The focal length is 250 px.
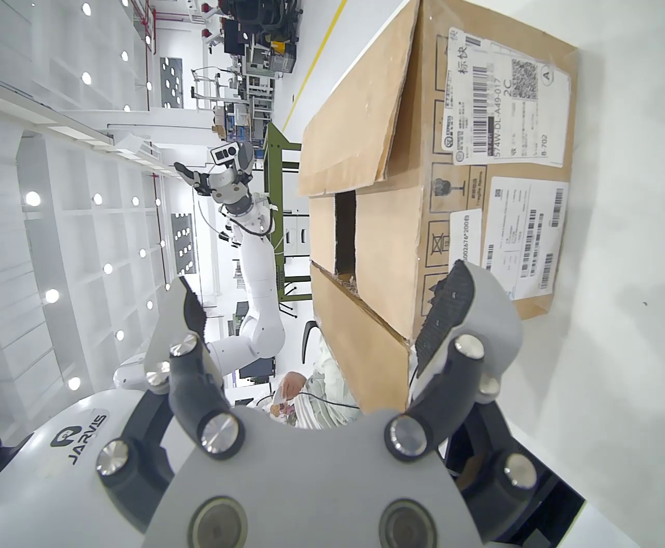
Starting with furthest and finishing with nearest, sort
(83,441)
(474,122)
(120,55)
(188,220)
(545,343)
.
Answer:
(188,220)
(120,55)
(83,441)
(545,343)
(474,122)

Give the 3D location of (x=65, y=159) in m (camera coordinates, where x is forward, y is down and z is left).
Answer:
(4.041, -1.847, 4.504)

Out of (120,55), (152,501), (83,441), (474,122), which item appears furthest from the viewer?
(120,55)

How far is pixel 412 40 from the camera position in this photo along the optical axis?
0.507 feet

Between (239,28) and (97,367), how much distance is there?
6.309 m

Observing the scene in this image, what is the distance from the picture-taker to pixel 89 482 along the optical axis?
236mm

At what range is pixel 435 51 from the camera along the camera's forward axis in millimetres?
153

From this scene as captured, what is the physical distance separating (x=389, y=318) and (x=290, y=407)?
90.2cm

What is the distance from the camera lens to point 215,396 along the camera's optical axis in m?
0.065

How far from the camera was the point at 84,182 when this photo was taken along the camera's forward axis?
14.633 ft

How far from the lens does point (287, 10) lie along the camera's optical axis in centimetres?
314.8

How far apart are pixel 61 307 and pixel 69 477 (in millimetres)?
5681

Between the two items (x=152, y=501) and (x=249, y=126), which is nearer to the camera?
(x=152, y=501)

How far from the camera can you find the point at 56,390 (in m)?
3.760

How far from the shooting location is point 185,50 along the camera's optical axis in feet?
16.970

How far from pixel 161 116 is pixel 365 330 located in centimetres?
646.0

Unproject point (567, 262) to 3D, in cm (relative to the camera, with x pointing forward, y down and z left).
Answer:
(20.7, -0.1, -22.2)

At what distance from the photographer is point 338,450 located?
56 mm

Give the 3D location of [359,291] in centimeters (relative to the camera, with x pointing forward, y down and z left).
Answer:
(27.3, 3.0, -4.0)

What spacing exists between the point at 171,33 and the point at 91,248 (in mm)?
4957

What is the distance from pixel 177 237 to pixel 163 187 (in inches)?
55.82

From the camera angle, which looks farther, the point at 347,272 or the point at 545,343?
the point at 347,272

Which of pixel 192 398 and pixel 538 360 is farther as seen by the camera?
pixel 538 360
